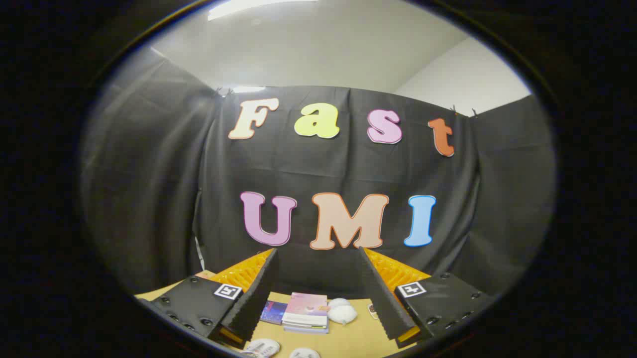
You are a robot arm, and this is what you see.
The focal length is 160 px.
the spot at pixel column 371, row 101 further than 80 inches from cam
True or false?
False.
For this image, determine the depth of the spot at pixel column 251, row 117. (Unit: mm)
884
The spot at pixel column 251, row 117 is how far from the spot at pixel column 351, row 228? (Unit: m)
0.954
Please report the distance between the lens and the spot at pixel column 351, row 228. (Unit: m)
0.769
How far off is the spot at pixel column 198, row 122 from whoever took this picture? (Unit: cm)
75.6
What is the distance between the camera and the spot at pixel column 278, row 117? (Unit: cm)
86.9
